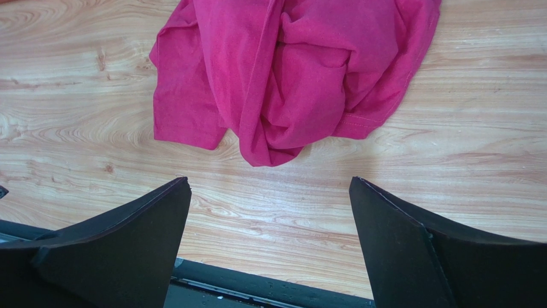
required lateral move for the pink cloth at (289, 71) - right
axial distance tip to the pink cloth - 150 mm
